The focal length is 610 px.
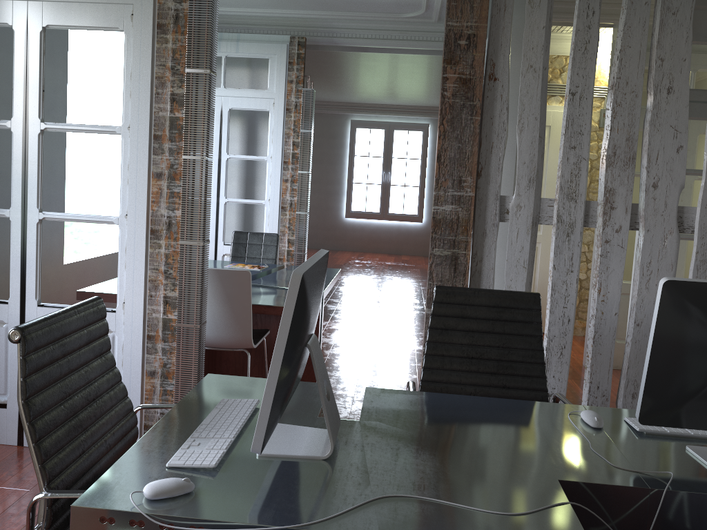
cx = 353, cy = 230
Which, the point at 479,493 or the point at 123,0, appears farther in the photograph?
the point at 123,0

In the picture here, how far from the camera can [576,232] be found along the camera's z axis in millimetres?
2692

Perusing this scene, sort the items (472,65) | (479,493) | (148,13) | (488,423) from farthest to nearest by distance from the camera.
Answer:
(148,13) > (472,65) > (488,423) > (479,493)

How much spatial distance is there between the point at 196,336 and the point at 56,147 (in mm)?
1135

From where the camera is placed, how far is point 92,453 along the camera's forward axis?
1645mm

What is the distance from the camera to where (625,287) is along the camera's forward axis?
500cm

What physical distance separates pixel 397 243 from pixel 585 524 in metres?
11.1

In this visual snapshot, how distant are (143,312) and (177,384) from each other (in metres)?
0.38

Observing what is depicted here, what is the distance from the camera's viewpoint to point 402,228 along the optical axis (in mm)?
12491

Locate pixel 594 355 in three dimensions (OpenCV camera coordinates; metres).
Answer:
(1.07, 0.55, 2.72)

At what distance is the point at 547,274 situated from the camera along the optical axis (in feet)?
20.2

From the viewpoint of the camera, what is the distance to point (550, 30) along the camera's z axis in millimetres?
2651

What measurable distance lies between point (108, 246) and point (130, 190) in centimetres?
30

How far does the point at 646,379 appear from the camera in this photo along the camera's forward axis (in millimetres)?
1627

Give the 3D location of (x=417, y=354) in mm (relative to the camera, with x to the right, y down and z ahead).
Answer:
(540, 1044, 5165)

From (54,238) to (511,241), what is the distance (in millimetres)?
2181

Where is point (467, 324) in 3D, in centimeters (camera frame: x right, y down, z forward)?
(45, 37, 241)

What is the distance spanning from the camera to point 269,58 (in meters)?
5.92

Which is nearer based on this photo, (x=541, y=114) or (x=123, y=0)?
(x=541, y=114)

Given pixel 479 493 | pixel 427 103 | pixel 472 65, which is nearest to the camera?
pixel 479 493

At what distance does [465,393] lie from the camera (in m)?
2.35

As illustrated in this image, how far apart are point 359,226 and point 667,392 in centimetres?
1098
